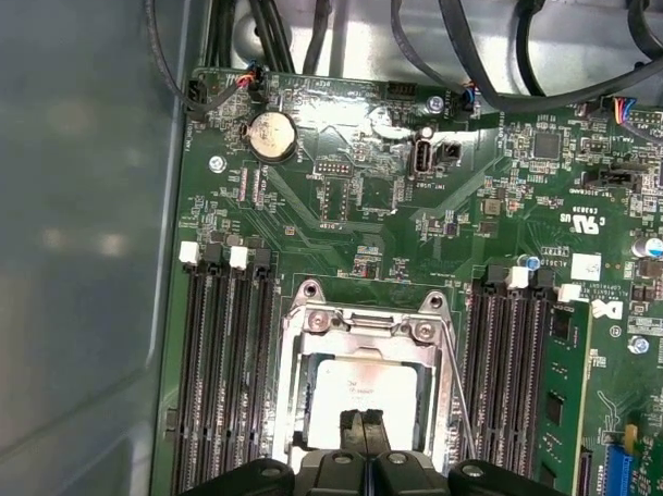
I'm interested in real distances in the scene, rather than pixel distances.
What is the distance between the spot at (97, 94) and the spot at (487, 335), measured point to point? Reply in plain English.
The vector from the spot at (97, 94) to the spot at (487, 335) has a length of 17.5cm.
Tell me the distance from the viewpoint to the spot at (430, 62). Reply in plain English.
The camera depth at the spot at (430, 62) is 20.8cm.
How much farther away does the spot at (204, 161) sit than the spot at (97, 94)? Reply in plain English.
In this image, the spot at (204, 161) is behind the spot at (97, 94) by roughly 6.4cm.
Please determine whether the spot at (73, 96) is closer to the camera than the spot at (487, 335). Yes or no?
Yes
what is distance of the spot at (545, 275) to the camera
Reply in plain English.
Measured from the camera, the spot at (545, 275) is 17.4cm away.
8cm: is the spot at (281, 244) farther than that from the camera? Yes or no?
Yes
Between the spot at (430, 62) and the spot at (204, 161), what's the distance? Reply in plain English.
A straight line from the spot at (430, 62) to the spot at (204, 161) would be 11.8cm long.
What's the length of the vector from the spot at (545, 275) to the spot at (281, 244)? Reply in plain English.
A straight line from the spot at (545, 275) to the spot at (281, 244) would be 11.3cm long.
